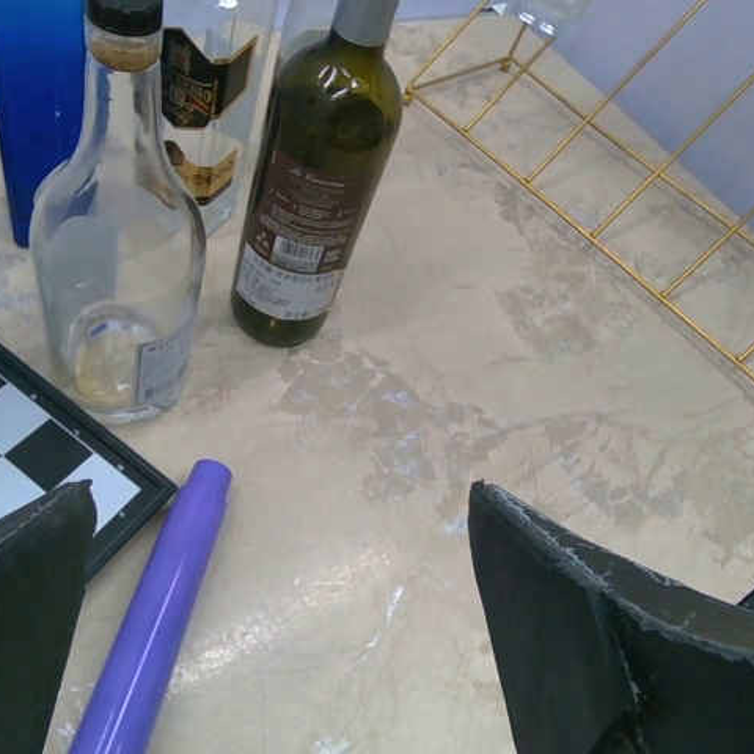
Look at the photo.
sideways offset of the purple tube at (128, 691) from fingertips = left by 8.1 cm
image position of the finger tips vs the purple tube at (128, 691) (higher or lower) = higher
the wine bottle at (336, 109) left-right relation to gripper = right
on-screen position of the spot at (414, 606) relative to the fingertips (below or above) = below
